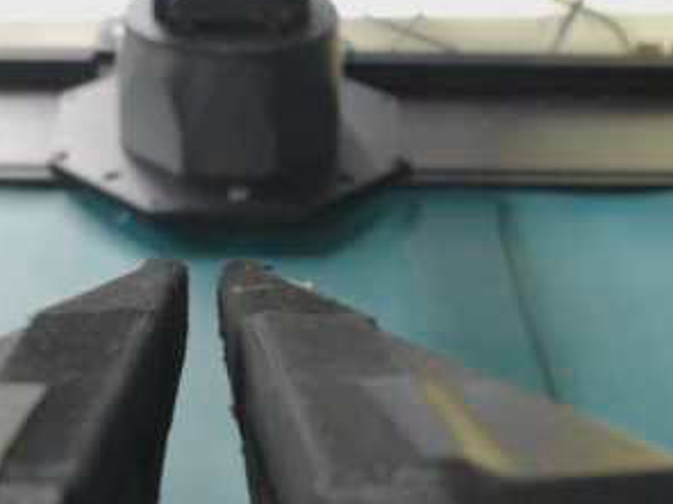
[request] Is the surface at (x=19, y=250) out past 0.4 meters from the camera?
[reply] Yes.
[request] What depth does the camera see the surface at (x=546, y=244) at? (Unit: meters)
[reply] 0.767
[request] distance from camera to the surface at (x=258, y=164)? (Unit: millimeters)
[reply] 746
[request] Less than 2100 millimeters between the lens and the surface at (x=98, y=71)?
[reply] Yes.
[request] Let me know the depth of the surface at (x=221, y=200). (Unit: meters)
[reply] 0.748
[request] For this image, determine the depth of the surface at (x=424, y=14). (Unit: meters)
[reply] 1.101
